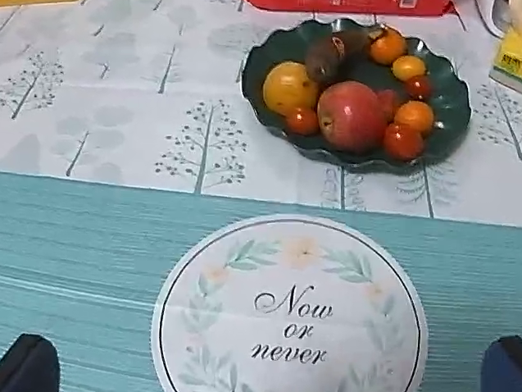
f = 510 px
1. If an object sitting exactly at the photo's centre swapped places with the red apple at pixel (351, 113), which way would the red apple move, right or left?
left
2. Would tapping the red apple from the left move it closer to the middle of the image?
no
